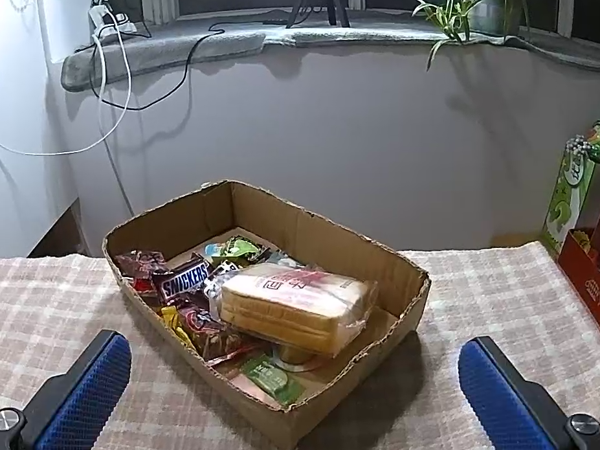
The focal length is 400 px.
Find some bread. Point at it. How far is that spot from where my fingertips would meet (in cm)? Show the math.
Where the fingertips would meet: pixel (295, 333), depth ≈ 12.9 cm
Bread: pixel (309, 309), depth ≈ 26.7 cm
Ahead = object depth − fingertip depth = 26.7 − 12.9 = 13.8 cm
Right of the fingertips ≈ 1.1 cm
Down from the fingertips ≈ 2.2 cm
Total distance = √(ahead² + right² + down²) = √(13.8² + 1.1² + 2.2²) = 14.0 cm
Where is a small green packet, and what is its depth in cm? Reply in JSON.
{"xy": [276, 382], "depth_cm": 27.0}
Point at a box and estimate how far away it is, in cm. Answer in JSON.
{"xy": [215, 213], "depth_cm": 43.8}
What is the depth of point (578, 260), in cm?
65.4
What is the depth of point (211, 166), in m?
0.775
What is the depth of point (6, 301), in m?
0.352
